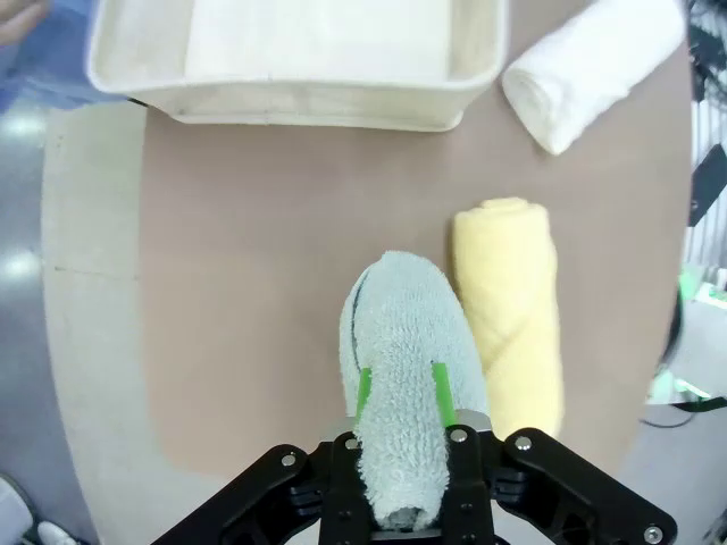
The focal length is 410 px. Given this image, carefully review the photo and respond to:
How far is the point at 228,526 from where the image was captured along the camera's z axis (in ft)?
0.261

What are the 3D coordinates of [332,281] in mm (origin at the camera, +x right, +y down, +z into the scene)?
(-28, 3, 388)

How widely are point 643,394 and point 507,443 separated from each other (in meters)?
0.439

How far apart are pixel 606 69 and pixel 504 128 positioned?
0.375ft

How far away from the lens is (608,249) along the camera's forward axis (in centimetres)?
37.3

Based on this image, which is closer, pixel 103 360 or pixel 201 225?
pixel 201 225

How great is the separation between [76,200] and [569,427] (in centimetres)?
163.2

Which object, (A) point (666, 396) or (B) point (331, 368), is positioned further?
(A) point (666, 396)

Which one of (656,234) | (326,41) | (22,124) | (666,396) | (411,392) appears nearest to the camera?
(411,392)

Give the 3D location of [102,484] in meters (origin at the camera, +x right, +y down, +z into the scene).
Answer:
(-1.226, 0.979, 1.500)

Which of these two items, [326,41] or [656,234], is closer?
[326,41]

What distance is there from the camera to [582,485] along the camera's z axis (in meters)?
0.081

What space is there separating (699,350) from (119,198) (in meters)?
1.613

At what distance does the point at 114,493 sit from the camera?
1.504 m

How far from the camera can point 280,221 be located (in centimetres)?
37.8

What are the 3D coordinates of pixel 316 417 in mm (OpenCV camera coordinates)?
(-48, 148, 418)

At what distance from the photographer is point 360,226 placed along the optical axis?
377 millimetres

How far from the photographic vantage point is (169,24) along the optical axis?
0.982 ft

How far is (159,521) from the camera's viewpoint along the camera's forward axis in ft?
4.971

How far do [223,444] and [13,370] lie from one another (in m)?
1.832

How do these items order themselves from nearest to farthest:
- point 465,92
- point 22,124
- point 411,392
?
point 411,392 < point 465,92 < point 22,124

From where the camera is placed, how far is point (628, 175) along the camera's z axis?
35.7cm

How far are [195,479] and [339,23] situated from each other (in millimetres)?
1670
